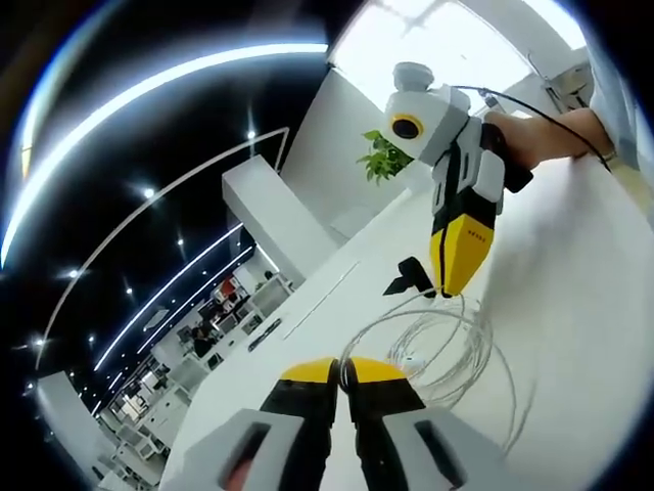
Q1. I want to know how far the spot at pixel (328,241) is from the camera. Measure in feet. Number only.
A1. 9.7

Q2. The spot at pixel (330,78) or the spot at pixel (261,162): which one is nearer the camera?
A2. spot at pixel (330,78)

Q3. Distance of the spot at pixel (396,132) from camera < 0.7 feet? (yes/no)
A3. Yes.

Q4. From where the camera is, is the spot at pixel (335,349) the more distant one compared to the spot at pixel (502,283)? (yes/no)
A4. Yes.

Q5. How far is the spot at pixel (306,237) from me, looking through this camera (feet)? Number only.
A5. 9.3

